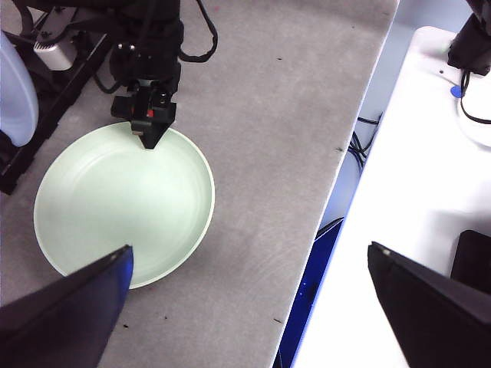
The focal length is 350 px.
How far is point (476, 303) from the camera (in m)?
0.086
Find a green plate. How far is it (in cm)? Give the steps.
Pixel: (111, 193)
Edge pixels: (40, 186), (210, 220)
Size in the image = √((210 − 40)² + (220 − 186)²) = 173 px
True size ≈ 19.8 cm
Depth = focal length × true size ÷ size in the image = 350 × 19.8 ÷ 173 = 40.1 cm
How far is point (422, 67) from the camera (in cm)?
48.6
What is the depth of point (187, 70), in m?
0.486
